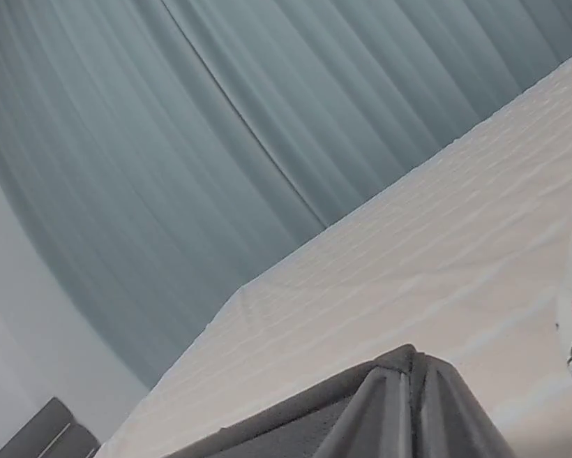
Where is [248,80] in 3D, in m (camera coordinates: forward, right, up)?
(1.469, -0.177, 0.606)

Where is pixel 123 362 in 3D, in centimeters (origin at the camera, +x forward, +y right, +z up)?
(237.9, -109.3, -86.8)

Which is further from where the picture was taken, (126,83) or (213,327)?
(126,83)

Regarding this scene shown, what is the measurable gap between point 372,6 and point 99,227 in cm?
177.6

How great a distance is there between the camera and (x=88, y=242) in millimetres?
2065

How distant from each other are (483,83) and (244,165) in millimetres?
1058

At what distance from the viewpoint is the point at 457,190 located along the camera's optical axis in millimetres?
574

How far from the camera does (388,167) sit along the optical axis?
1.387 metres

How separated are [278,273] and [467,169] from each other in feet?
2.182

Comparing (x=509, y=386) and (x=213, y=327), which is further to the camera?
(x=213, y=327)

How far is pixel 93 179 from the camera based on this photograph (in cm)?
190.3

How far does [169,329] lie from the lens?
2103mm

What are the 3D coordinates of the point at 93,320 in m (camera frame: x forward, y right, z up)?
(2.289, -1.239, -0.581)

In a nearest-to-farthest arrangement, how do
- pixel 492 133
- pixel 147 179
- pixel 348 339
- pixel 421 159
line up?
pixel 348 339 < pixel 492 133 < pixel 421 159 < pixel 147 179

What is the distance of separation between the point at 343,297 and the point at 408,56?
1.091m

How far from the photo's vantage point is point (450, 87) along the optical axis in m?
1.214

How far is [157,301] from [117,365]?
69.3cm

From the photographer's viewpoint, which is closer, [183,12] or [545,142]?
[545,142]

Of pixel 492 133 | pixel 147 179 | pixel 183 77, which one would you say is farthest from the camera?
pixel 147 179

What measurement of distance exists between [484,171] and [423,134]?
0.826m

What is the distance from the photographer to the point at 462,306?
29.6cm

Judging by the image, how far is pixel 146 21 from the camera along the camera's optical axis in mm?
1522

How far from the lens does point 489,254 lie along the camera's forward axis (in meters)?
0.327
